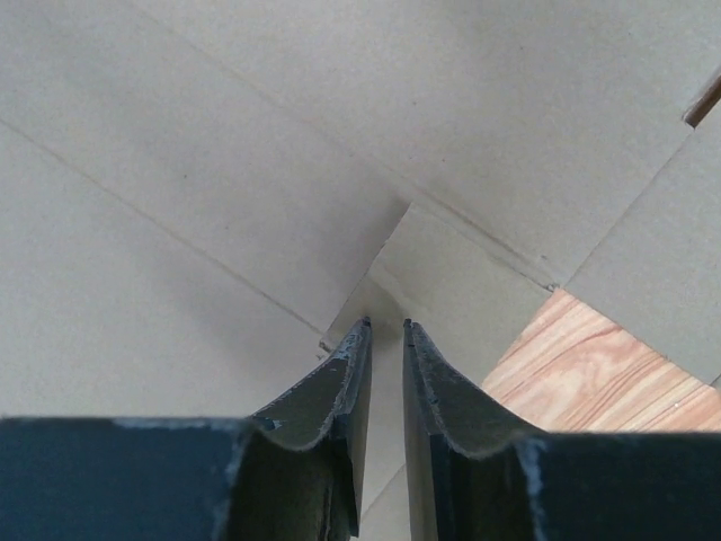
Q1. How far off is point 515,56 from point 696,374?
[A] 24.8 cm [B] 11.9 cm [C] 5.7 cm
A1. B

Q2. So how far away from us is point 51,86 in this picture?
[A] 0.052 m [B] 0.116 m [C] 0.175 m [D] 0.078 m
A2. C

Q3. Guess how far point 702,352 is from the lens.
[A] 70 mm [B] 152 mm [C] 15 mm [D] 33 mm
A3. B

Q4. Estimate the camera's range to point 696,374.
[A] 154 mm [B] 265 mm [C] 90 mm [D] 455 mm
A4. A

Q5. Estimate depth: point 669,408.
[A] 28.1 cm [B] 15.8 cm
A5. B

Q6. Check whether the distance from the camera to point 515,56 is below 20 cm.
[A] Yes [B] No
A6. A

